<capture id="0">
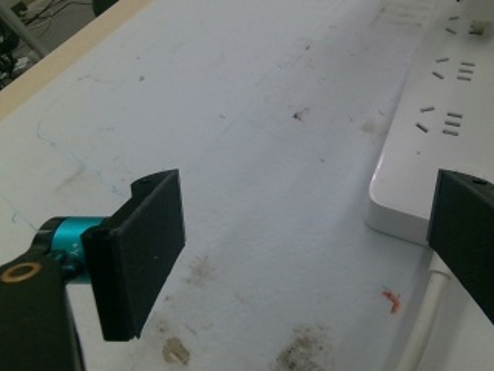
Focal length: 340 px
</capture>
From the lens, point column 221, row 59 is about 296 mm away.
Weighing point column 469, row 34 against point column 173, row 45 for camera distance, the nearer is point column 469, row 34.
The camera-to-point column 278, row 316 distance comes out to 172 mm.
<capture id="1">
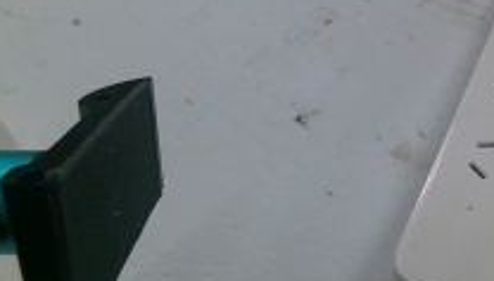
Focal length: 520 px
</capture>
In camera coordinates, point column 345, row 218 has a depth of 216 mm.
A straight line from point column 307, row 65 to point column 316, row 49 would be 14 mm long.
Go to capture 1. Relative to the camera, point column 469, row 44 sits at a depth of 273 mm.
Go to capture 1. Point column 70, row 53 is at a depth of 298 mm.
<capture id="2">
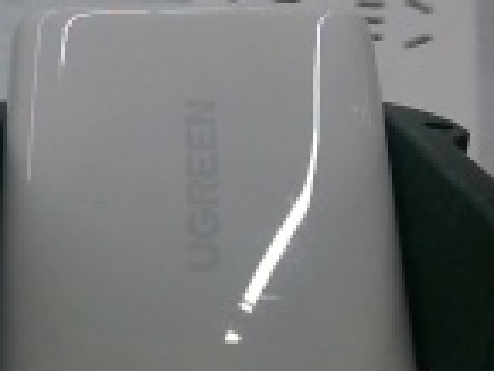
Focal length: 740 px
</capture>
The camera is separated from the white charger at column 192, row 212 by 88 mm.
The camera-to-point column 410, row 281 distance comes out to 92 mm.
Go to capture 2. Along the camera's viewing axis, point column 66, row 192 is 88 mm out.
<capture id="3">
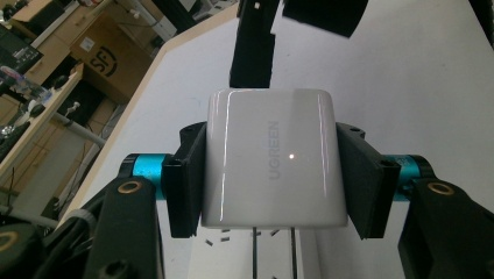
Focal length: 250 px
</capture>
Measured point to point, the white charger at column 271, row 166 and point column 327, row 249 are 118 mm apart.
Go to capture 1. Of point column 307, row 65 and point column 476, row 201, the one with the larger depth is point column 307, row 65.
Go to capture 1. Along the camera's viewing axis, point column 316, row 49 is 282 mm out.
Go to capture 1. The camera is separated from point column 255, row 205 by 225 mm.
